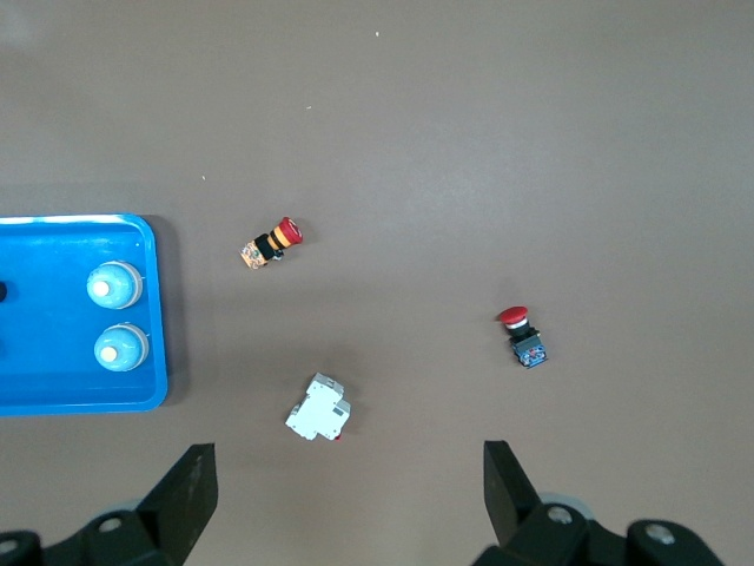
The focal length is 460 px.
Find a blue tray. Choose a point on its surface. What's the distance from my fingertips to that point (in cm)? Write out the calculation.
Where the fingertips would meet: pixel (349, 451), depth ~ 16.4 cm
Blue tray: pixel (51, 321), depth ~ 62.4 cm
Ahead = object depth - fingertip depth = 62.4 - 16.4 = 46.0 cm
Right of the fingertips ~ -44.3 cm
Down from the fingertips ~ -0.9 cm
Total distance = sqrt(ahead**2 + right**2 + down**2) = sqrt(46.0**2 + (-44.3)**2 + (-0.9)**2) = 63.9 cm
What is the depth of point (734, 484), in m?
0.649
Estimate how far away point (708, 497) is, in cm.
65.1
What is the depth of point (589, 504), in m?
0.653
